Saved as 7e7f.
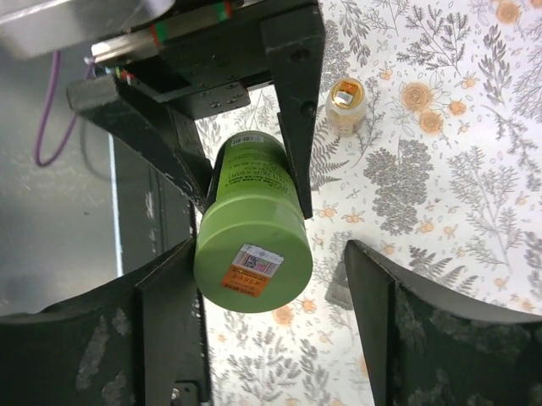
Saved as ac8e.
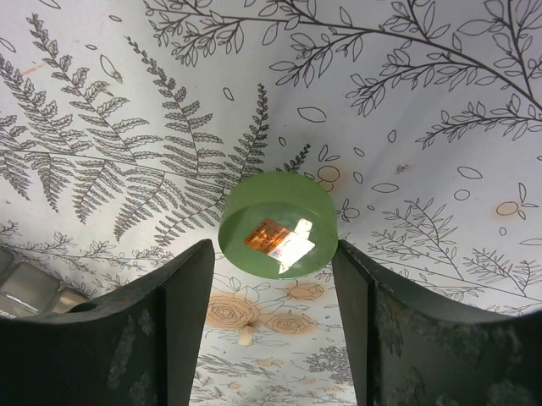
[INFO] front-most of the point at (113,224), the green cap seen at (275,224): The green cap seen at (275,224).
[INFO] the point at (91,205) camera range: 15.3 centimetres.
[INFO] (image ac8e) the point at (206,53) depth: 10.4 centimetres.
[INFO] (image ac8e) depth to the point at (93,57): 10.7 centimetres.
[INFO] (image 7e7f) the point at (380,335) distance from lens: 10.4 centimetres.
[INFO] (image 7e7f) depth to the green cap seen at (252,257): 13.3 centimetres.
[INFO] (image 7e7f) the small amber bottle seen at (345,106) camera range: 37.5 centimetres.
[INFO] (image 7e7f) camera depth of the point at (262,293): 14.4 centimetres.
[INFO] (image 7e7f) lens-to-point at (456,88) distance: 44.5 centimetres.
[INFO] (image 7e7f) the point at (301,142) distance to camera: 16.6 centimetres.
